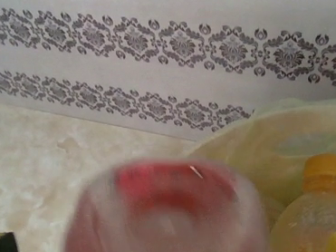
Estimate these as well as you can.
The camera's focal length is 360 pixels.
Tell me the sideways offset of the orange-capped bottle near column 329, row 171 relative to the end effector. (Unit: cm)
My estimate is 9.9 cm to the right.

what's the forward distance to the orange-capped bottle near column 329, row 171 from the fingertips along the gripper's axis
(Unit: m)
0.113 m or so.

